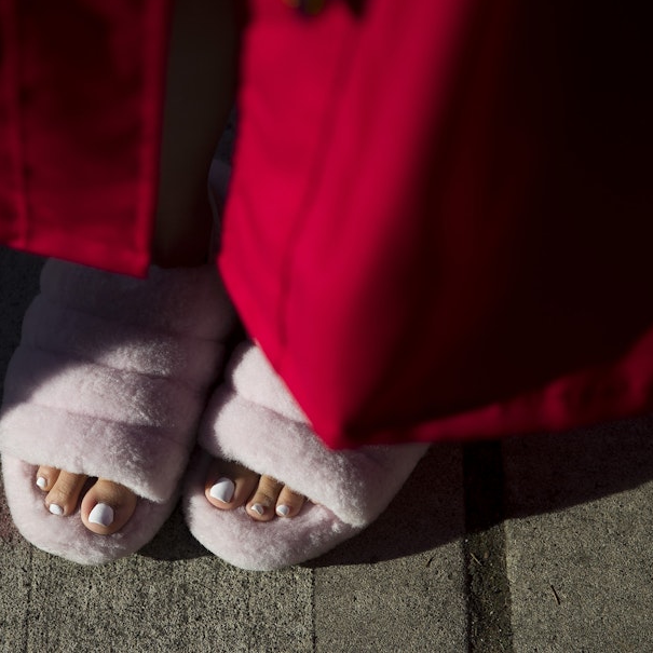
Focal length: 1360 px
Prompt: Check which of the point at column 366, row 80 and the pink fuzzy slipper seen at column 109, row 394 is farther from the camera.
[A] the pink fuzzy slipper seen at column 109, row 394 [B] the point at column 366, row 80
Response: A

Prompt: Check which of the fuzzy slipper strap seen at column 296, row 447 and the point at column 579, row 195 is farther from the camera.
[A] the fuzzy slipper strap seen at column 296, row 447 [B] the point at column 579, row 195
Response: A

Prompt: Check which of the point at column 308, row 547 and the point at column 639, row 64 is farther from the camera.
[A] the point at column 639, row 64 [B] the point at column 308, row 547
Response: B

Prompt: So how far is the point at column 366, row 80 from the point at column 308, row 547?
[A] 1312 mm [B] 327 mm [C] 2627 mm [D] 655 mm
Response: B

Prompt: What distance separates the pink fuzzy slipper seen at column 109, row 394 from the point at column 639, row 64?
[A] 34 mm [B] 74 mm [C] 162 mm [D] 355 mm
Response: D

